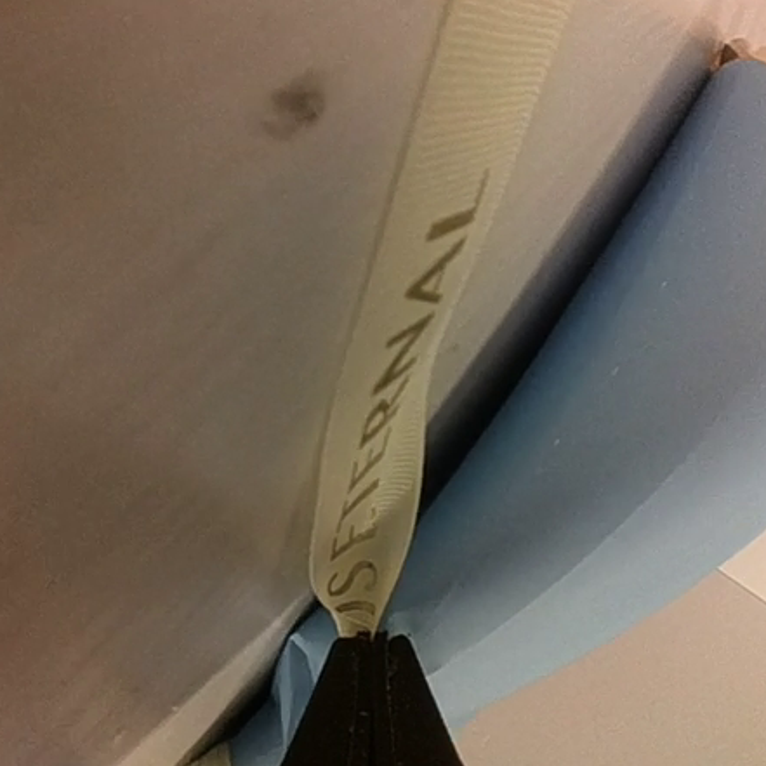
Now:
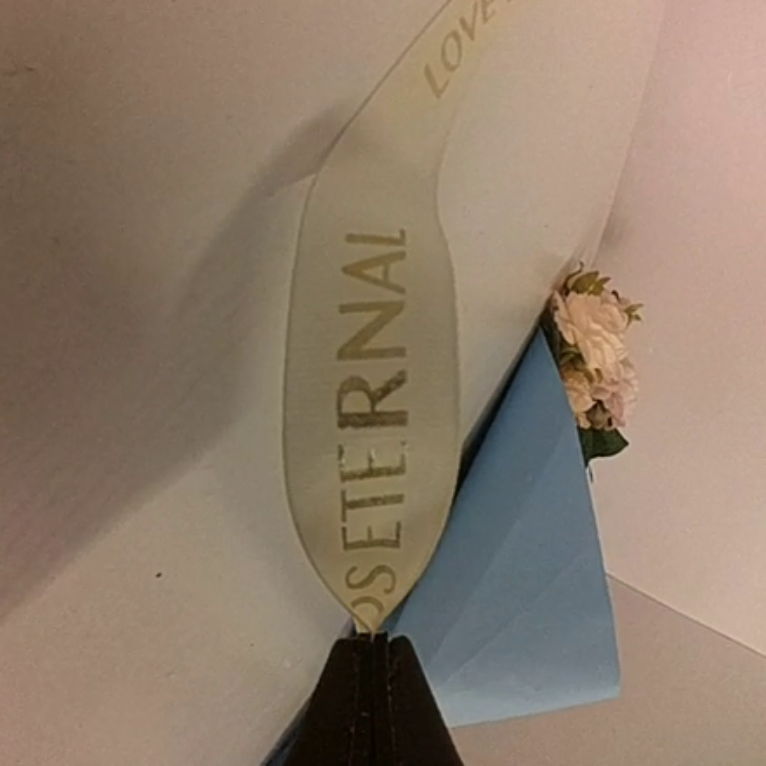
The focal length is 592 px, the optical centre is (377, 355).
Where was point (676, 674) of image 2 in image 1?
[718, 660]
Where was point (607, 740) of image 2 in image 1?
[633, 733]
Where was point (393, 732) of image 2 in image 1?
on the gripper
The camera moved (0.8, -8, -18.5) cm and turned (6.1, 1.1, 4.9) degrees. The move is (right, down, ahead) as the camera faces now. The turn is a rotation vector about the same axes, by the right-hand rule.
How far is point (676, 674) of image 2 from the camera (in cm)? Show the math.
Match in image 1: (718, 660)
Lens distortion: too large to triangulate
Estimated depth ≈ 84.2 cm
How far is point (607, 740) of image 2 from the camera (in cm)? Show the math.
Match in image 1: (633, 733)
Lens distortion: too large to triangulate
Estimated depth ≈ 78.3 cm
